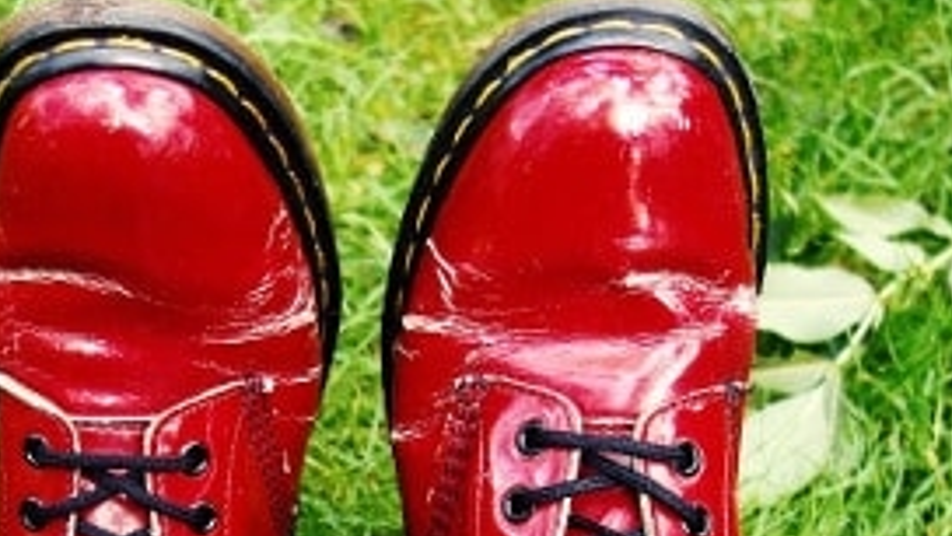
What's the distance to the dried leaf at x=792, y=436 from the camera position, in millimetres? 1010 mm
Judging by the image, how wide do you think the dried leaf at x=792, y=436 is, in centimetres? 2.9 cm
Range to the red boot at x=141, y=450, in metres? 0.939 m
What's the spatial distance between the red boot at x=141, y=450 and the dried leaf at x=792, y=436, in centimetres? 21.4 cm
